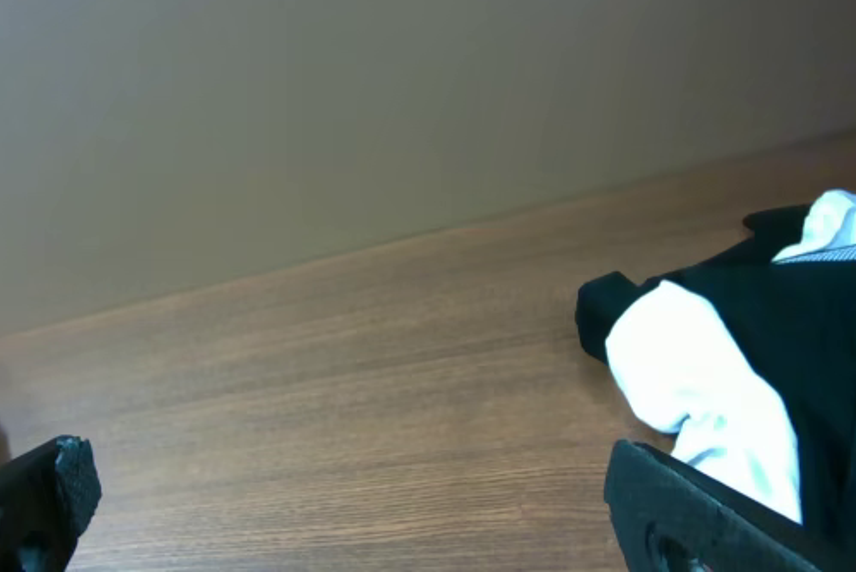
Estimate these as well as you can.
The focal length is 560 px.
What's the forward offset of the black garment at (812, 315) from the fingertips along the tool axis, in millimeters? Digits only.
208
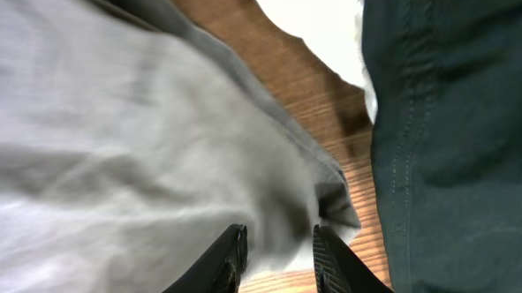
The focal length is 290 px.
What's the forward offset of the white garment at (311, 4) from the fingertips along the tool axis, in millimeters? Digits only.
18
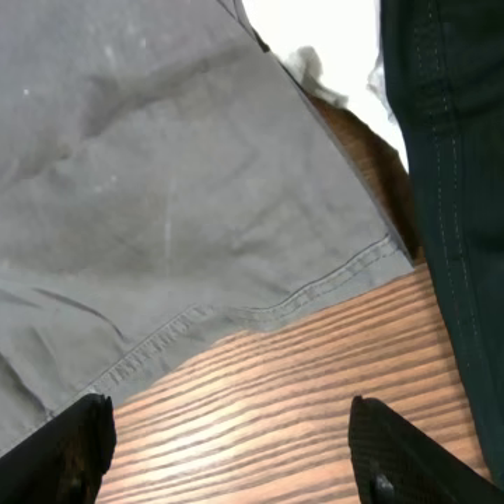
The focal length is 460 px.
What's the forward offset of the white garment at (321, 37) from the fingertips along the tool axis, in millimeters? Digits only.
131
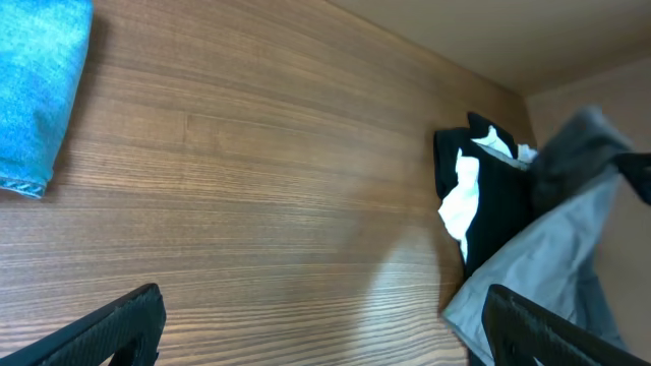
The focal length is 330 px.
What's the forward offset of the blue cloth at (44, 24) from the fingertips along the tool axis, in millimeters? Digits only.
262
